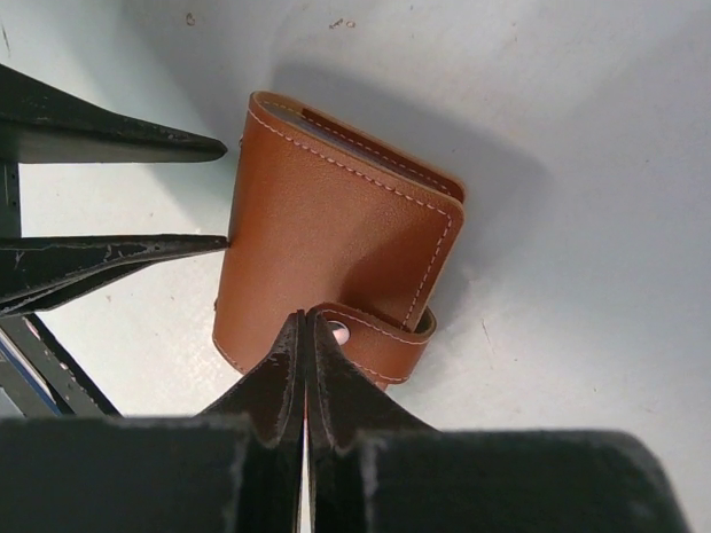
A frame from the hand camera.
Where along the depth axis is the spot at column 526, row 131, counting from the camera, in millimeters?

131 millimeters

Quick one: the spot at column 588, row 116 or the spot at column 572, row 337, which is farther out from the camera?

the spot at column 572, row 337

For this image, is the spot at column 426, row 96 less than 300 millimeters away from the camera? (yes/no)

yes

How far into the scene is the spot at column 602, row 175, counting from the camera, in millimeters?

128 millimeters

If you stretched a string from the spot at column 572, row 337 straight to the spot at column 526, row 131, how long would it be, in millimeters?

62 millimeters

